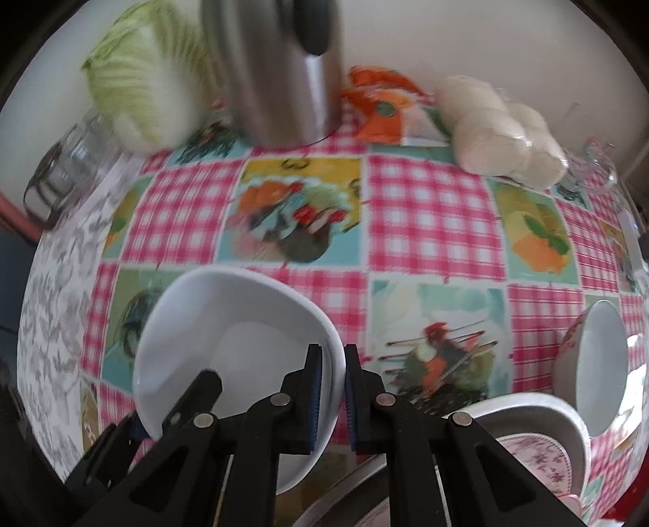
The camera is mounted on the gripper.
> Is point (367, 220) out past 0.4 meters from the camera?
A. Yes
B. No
B
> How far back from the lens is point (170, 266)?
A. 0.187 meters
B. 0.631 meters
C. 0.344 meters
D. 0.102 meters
A
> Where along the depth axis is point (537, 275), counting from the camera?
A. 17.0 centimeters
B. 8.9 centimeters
A
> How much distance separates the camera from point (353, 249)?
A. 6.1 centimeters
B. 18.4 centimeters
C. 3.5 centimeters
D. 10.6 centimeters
B
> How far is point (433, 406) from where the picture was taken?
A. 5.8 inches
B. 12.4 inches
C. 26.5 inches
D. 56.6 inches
A
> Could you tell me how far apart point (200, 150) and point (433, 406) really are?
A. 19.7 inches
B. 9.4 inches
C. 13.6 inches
C
